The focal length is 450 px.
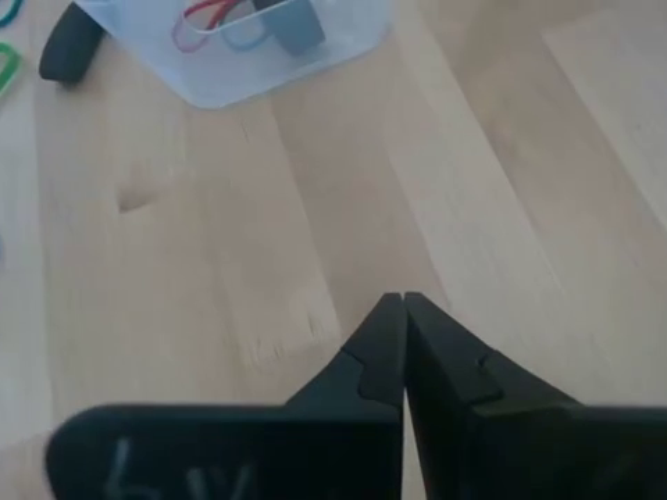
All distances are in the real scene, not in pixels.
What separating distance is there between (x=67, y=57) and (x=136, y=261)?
5.54 inches

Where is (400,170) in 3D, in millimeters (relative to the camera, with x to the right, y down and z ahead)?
(32, -38, 215)

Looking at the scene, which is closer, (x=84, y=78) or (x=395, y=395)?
(x=395, y=395)

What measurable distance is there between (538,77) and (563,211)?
0.072 m

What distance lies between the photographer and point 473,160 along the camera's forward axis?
20.9 centimetres

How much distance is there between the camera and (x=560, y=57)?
0.712ft

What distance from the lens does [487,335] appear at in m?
0.182

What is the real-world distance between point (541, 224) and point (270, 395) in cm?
13.8

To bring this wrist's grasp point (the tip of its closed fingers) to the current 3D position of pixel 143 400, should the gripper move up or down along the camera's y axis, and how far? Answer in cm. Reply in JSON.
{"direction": "down", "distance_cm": 4.9}

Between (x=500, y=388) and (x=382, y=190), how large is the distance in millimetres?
157

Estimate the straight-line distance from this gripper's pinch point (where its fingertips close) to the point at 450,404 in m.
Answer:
0.042

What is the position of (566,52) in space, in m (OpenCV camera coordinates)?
(0.115, -0.098, 0.217)

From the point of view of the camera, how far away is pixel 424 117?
22.2 cm

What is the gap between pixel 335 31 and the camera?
232 mm

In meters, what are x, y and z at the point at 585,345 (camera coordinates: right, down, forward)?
(0.099, 0.037, 0.173)

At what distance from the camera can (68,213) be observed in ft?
0.817

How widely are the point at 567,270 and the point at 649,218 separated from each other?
1.63 inches

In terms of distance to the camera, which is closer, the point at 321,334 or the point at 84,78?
the point at 321,334

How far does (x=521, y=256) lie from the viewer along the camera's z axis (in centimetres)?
18.9

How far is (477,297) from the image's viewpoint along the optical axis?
0.188 meters

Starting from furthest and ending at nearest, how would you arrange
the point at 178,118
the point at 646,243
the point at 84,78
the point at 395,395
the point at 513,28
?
the point at 84,78
the point at 178,118
the point at 513,28
the point at 646,243
the point at 395,395

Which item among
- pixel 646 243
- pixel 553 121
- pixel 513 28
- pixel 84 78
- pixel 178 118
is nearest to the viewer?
pixel 646 243

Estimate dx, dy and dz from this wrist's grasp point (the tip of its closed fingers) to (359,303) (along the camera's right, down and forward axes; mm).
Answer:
(-3, 5, 89)

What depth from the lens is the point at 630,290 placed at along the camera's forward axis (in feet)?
0.576

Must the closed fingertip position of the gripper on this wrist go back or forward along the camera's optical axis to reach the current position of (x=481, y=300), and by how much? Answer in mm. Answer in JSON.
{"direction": "forward", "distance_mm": 78}

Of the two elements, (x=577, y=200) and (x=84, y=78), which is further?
(x=84, y=78)

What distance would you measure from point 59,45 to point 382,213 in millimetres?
224
